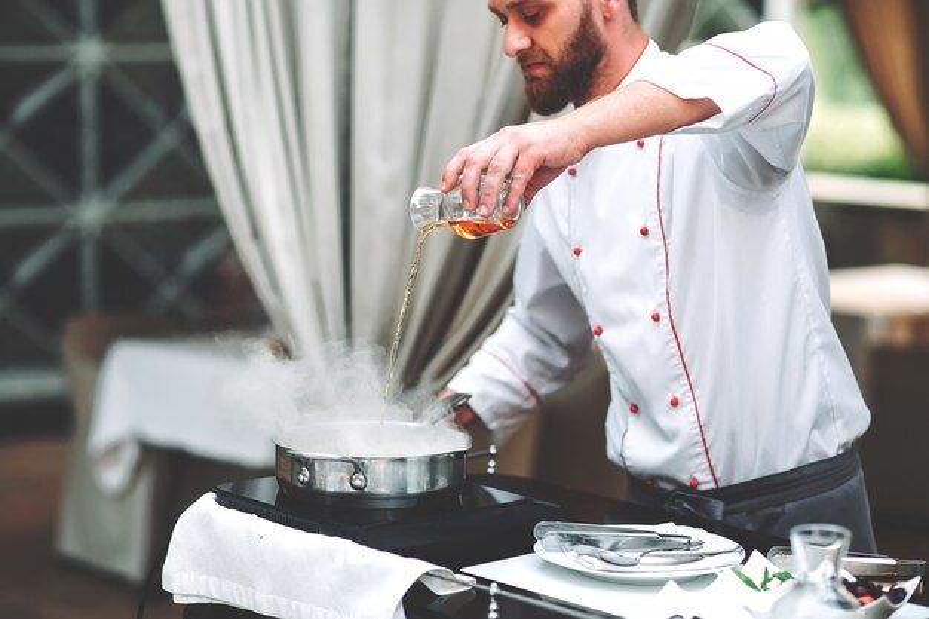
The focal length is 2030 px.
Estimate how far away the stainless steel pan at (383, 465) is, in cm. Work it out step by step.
Edge pixels: (274, 465), (466, 465)
Actual span across the line of sight ≈ 25.3 cm
Span in the image = 466 - 274 = 192 px
Distance from the camera = focal length * actual span / span in the image = 2030 * 25.3 / 192 = 267.5 cm
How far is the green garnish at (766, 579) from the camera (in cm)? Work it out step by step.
Edge pixels: (738, 578), (791, 576)
Actual span across the line of sight ≈ 6.5 cm
Span in the image = sqrt((791 - 738)^2 + (578 - 576)^2) = 53 px
Distance from the camera = focal length * actual span / span in the image = 2030 * 6.5 / 53 = 249.0 cm
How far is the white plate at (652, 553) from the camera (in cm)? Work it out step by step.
Edge pixels: (535, 553), (746, 553)
Actual span across the line of sight ≈ 26.1 cm
Span in the image = 746 - 535 = 211 px
Distance from the camera = focal length * actual span / span in the image = 2030 * 26.1 / 211 = 251.1 cm
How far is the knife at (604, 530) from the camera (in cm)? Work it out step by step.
Edge pixels: (534, 537), (691, 534)
Actual span across the line of sight ≈ 20.5 cm
Span in the image = sqrt((691 - 534)^2 + (537 - 534)^2) = 157 px
Distance from the camera = focal length * actual span / span in the image = 2030 * 20.5 / 157 = 265.1 cm
